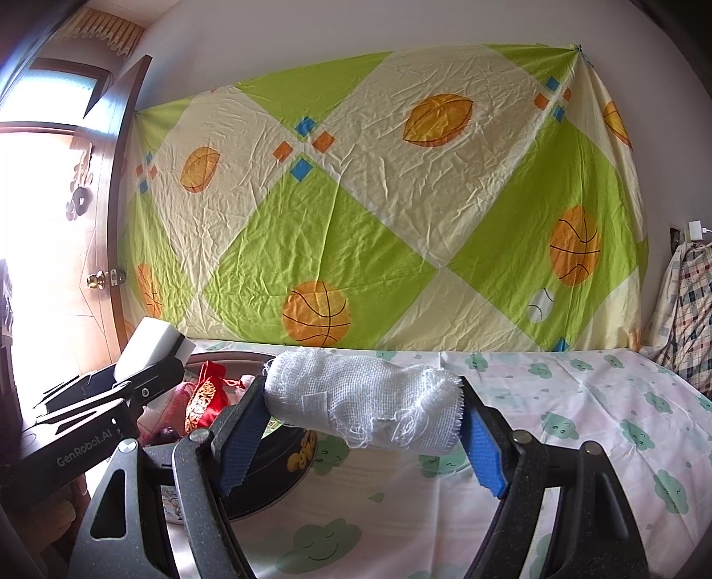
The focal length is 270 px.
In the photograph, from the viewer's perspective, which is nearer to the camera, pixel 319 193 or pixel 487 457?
pixel 487 457

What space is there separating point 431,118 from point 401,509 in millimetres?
582

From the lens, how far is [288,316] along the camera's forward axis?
563 mm

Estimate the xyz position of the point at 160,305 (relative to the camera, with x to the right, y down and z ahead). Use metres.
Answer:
(-0.581, -0.004, 0.648)

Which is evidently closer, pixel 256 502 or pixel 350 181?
pixel 256 502

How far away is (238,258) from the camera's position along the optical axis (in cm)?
55.5

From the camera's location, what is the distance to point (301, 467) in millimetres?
218

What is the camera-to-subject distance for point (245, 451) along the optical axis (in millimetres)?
80

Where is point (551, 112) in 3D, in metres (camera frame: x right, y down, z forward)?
(0.398, -0.401, 0.350)

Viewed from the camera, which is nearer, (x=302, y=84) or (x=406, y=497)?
(x=406, y=497)

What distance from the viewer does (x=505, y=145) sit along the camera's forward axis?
0.397 meters

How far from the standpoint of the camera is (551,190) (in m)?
0.401

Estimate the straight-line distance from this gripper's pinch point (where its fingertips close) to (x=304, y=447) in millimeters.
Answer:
144

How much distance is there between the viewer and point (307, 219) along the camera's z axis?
50.5 cm

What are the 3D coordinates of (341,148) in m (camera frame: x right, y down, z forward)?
(-0.033, -0.304, 0.463)

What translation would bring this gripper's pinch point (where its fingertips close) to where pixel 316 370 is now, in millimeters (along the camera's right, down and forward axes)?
(-18, -12, -25)

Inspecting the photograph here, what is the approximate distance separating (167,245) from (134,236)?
0.199m

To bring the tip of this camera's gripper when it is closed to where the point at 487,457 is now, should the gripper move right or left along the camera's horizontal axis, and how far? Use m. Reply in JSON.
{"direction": "right", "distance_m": 0.039}

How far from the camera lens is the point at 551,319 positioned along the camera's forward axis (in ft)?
1.487

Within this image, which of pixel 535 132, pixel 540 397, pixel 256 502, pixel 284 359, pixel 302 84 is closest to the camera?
pixel 284 359

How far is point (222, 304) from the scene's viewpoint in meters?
0.594

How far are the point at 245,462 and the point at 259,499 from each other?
14.4 centimetres

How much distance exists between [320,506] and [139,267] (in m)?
0.848

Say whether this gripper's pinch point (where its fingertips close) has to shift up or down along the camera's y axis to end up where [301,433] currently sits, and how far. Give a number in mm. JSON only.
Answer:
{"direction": "down", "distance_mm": 76}

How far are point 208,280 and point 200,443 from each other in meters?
0.616

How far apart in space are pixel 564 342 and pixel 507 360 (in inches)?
6.32

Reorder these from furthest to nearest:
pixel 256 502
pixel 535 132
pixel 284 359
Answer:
pixel 535 132 → pixel 256 502 → pixel 284 359
